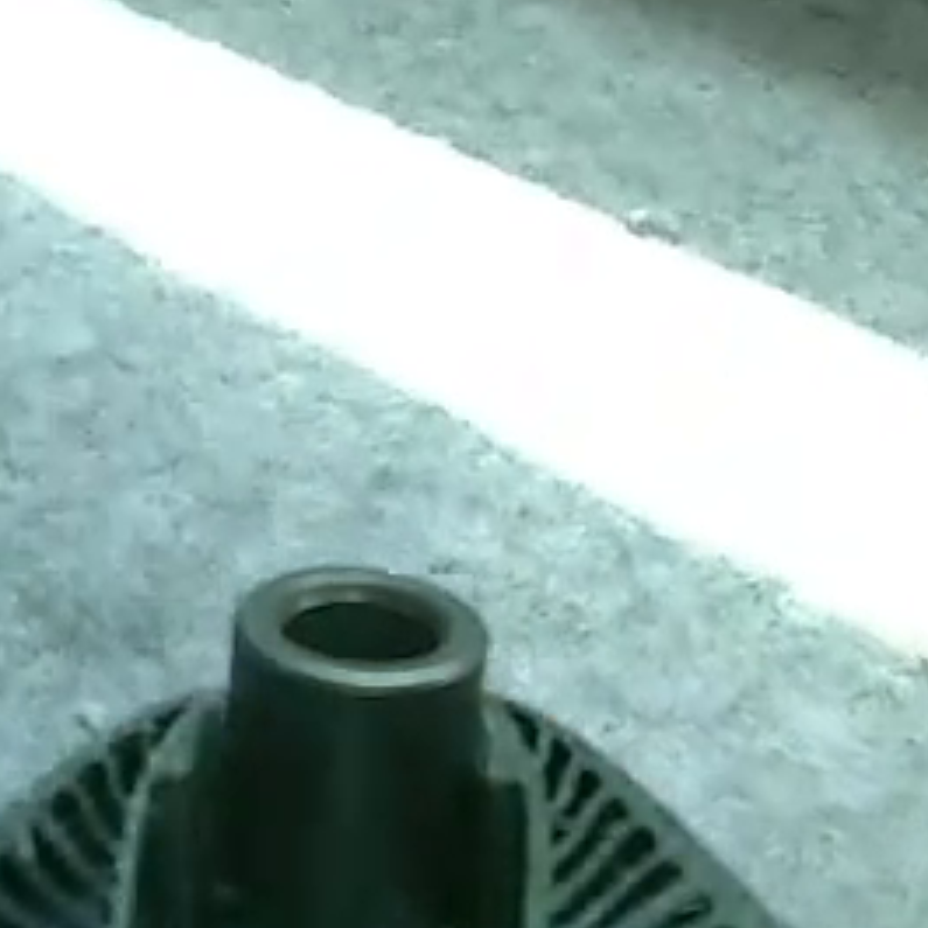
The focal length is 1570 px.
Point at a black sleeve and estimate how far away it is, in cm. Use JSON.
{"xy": [348, 754], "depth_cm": 11.2}
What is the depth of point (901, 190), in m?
0.340
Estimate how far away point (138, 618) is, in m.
0.238
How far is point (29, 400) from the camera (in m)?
0.265
